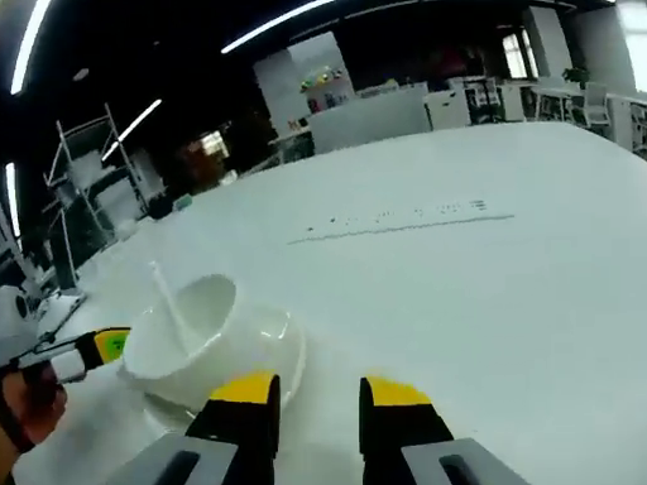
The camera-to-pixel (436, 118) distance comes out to 94.2 inches.
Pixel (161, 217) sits 42.1 inches from the camera.
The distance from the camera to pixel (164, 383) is 4.4 inches.
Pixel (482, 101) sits 146.0 inches from the camera.
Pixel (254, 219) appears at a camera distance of 20.5 inches.
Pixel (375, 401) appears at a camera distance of 3.4 inches.
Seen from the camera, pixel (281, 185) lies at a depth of 27.5 inches.
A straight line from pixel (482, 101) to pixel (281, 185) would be 191.6 inches long.
